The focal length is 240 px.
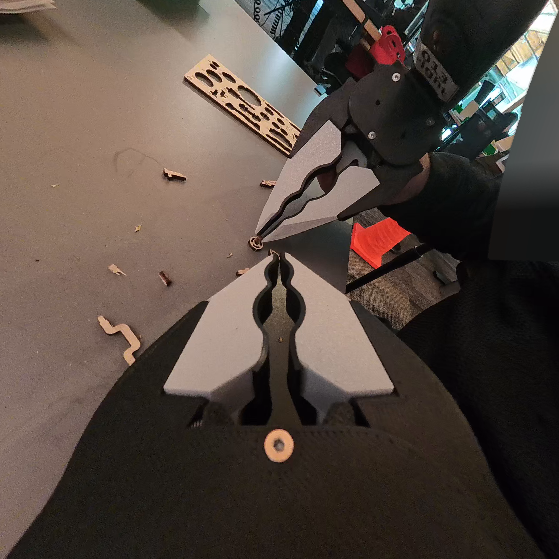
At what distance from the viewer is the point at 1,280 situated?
0.111 metres

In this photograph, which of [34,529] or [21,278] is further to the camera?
[21,278]

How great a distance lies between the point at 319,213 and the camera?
0.617ft

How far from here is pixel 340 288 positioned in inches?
9.95

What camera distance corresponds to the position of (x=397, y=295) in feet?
5.711

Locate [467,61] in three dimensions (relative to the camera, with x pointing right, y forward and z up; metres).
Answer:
(0.093, 0.118, 0.108)

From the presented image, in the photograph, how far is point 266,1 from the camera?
297.2 cm

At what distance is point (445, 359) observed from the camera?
203 millimetres

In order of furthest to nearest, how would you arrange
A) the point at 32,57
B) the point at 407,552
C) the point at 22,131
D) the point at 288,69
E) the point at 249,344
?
the point at 288,69
the point at 32,57
the point at 22,131
the point at 249,344
the point at 407,552

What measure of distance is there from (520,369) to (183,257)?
9.93 inches

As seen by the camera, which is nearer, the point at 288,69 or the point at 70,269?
the point at 70,269

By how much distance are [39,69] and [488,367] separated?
0.390 metres

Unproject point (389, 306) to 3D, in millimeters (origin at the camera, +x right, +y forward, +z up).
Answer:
(743, 1607, -184)

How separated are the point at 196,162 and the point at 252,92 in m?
0.193

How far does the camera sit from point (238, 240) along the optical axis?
20.3 cm

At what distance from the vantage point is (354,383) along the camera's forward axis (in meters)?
0.065

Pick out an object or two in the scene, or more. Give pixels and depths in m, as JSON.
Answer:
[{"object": "grey table", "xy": [73, 135], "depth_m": 0.162}, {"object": "punched-out wooden sheet", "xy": [242, 104], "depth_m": 0.299}]

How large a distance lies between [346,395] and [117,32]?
0.362 meters
